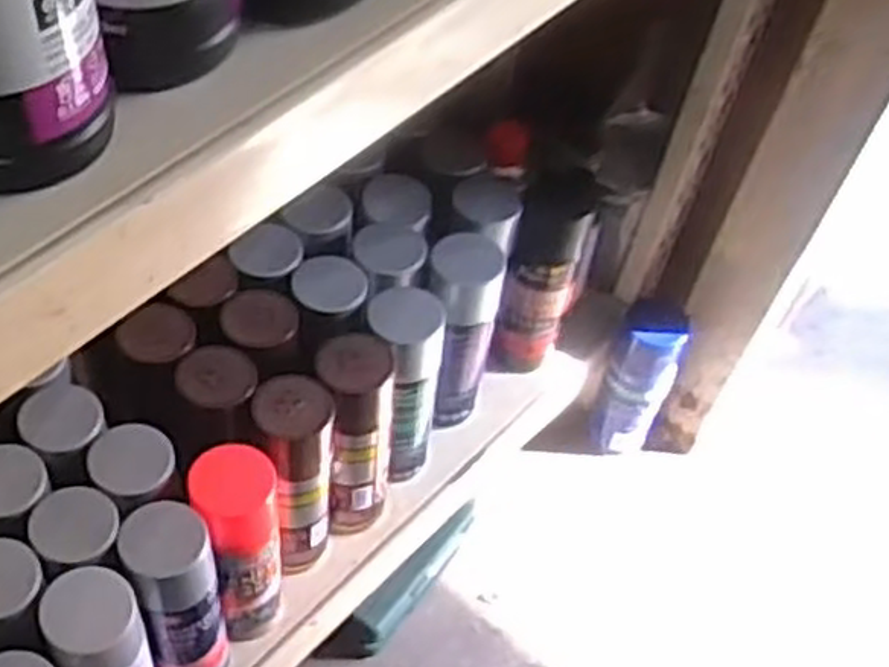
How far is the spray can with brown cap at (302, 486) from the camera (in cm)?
85.7
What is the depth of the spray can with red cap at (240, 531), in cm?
81.6
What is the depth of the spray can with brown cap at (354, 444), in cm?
87.3
